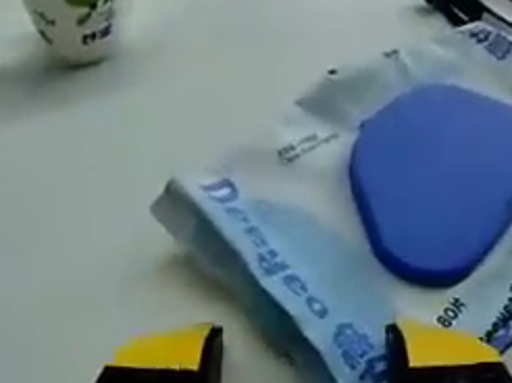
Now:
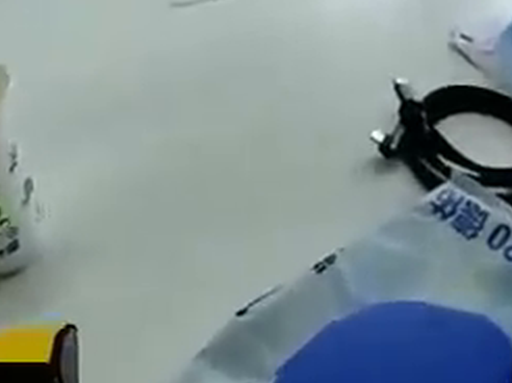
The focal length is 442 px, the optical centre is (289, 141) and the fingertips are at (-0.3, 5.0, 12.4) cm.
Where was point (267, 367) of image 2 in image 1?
[352, 121]
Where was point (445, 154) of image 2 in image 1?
[475, 7]
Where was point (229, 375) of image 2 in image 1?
[322, 122]
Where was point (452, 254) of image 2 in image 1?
[488, 67]
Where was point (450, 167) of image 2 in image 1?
[480, 14]
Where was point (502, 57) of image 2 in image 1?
out of view
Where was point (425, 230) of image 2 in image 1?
[466, 46]
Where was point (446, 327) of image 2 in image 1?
[492, 113]
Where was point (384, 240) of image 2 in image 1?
[434, 47]
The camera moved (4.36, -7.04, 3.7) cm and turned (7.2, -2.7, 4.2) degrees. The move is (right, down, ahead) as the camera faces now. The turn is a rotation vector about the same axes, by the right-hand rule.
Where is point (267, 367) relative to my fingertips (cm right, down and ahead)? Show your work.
Match in image 1: (352, 121)
Lens distortion: too large to triangulate
Depth by eye ≈ 14.7 cm
Right of the camera ≈ -0.8 cm
Down from the camera ≈ 8.3 cm
From the fingertips = (right, down, depth) - fingertips = (-0.8, 8.3, 14.7) - (-0.3, 5.0, 12.4) = (-0.5, 3.3, 2.3) cm
Between the fingers? no
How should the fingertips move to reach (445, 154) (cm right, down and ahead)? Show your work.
Match in image 1: (475, 7)
Lens distortion: too large to triangulate
Depth by eye ≈ 22.5 cm
Right of the camera ≈ 8.3 cm
Down from the camera ≈ 0.7 cm
From the fingertips = (right, down, depth) - fingertips = (8.3, 0.7, 22.5) - (-0.3, 5.0, 12.4) = (8.6, -4.3, 10.1) cm
Between the fingers? no
